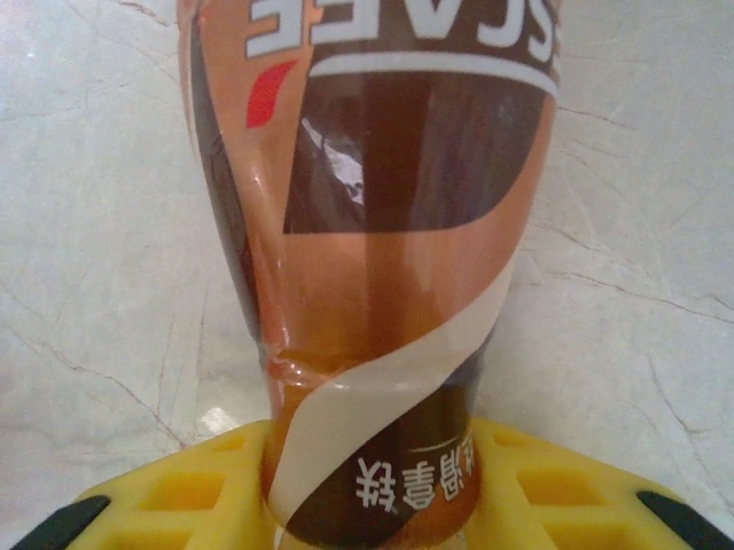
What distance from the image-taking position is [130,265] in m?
0.11

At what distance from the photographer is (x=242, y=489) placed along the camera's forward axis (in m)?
0.07

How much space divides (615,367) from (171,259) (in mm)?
102

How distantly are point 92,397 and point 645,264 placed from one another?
0.13 metres

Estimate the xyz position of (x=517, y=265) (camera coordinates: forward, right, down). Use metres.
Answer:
(0.095, 0.033, -0.002)

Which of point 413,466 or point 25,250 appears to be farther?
point 25,250

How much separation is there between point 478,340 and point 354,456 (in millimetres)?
23

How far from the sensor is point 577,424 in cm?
9.1

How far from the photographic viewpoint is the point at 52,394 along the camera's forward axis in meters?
0.11

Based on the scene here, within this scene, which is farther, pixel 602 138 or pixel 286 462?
pixel 602 138

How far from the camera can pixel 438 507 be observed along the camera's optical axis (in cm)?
6.6

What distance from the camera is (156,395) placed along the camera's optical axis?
10.8cm

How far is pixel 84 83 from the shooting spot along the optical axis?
0.386 feet

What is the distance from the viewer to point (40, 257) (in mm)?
117

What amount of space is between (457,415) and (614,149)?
0.07m

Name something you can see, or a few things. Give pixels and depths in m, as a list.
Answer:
- brown-and-orange-labelled plastic bottle (377, 230): 0.053 m

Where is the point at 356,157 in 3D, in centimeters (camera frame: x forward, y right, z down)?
(5.0, -0.1, -1.3)
